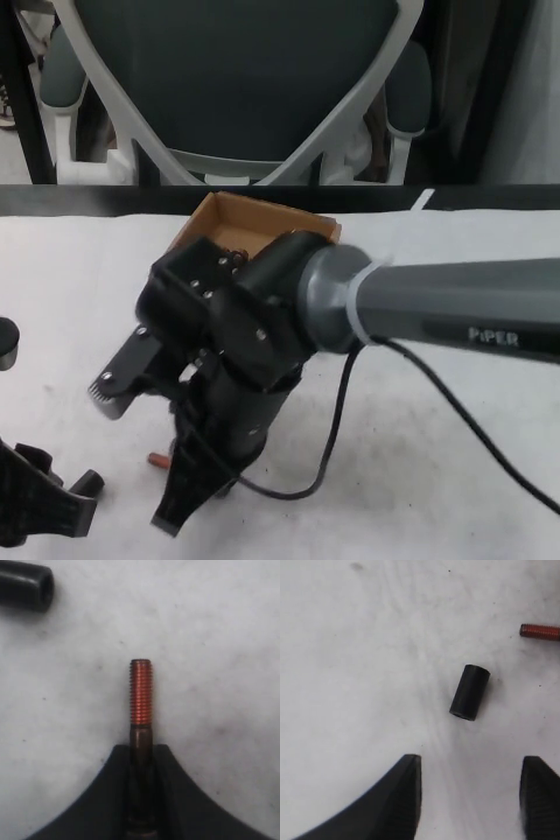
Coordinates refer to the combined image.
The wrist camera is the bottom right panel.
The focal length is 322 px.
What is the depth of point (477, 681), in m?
0.205
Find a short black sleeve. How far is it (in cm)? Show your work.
Pixel: (471, 692)
Edges: (461, 717), (479, 667)
Apparent span = √((479 - 461)² + (717 - 667)²) = 53 px
Real span ≈ 3.4 cm
Depth = focal length · real span / apparent span = 322 · 3.4 / 53 = 20.7 cm
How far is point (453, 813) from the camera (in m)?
0.205
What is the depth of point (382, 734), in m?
0.210
